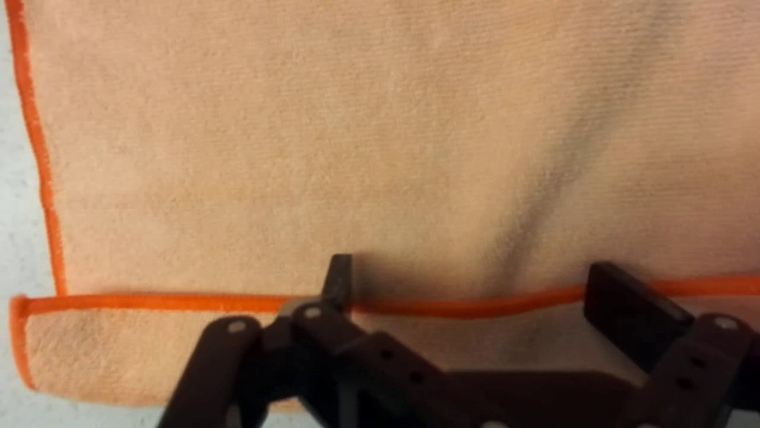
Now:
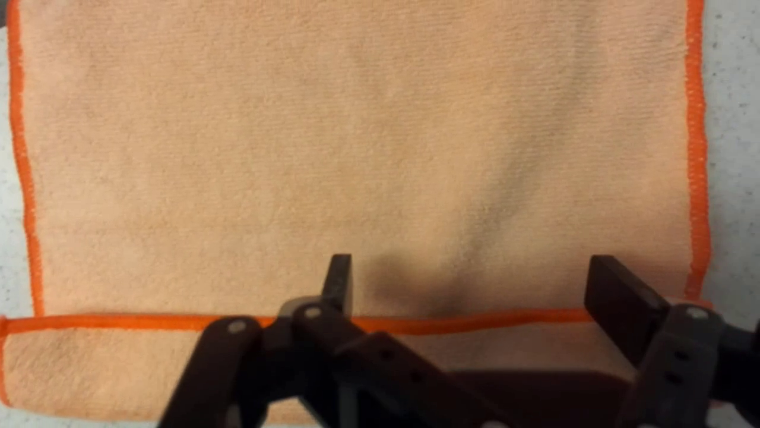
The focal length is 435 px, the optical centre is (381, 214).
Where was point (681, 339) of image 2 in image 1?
on the gripper
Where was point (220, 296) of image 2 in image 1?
[250, 274]
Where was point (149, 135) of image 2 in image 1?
[168, 99]
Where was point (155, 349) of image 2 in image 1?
[182, 331]
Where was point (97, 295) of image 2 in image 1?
[119, 274]
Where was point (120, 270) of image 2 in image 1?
[143, 246]
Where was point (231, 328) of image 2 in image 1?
on the gripper
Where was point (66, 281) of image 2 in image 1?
[87, 259]
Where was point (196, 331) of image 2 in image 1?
[225, 312]
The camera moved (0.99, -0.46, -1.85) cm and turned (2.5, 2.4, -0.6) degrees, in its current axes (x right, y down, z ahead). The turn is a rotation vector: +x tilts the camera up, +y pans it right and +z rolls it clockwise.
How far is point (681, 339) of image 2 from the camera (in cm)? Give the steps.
In image 1: it moves with the camera, so can't triangulate
Depth by eye ≈ 9.7 cm
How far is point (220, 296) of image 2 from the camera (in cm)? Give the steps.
In image 1: (250, 274)
Lens distortion: small
Without the rotation = (250, 274) rotated by (-2.5, -2.4, 0.6) degrees = (228, 293)
Disparity in x = 228 − 220 = 8 px, too small to triangulate
Depth by eye ≈ 19.1 cm
